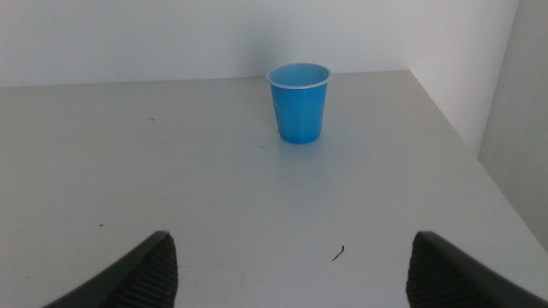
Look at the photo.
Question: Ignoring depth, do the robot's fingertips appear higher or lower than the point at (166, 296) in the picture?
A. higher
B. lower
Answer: A.

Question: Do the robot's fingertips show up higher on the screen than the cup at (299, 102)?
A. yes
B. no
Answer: B.

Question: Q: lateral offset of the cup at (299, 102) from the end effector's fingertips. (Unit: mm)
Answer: 20 mm right

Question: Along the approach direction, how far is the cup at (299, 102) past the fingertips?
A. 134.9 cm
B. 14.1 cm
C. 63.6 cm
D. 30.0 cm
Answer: D.

